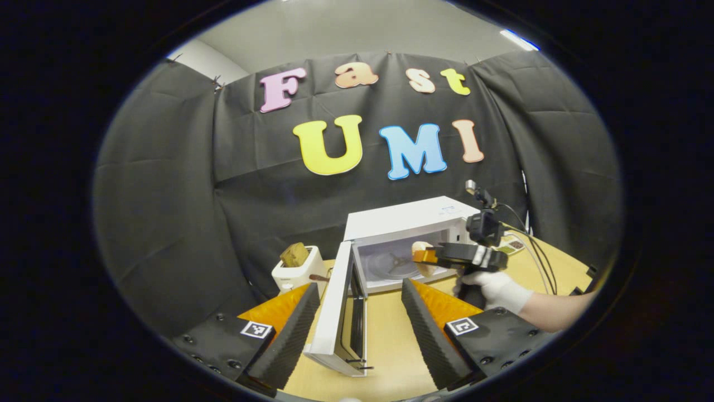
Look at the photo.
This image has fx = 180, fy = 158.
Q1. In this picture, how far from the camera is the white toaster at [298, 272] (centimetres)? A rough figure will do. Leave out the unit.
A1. 51

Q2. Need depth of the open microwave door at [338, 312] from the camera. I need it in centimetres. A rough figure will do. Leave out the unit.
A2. 21

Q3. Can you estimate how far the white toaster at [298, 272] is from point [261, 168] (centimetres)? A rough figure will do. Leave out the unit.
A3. 61

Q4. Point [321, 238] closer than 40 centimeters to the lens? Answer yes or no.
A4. no

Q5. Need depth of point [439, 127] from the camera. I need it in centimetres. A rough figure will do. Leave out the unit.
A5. 90

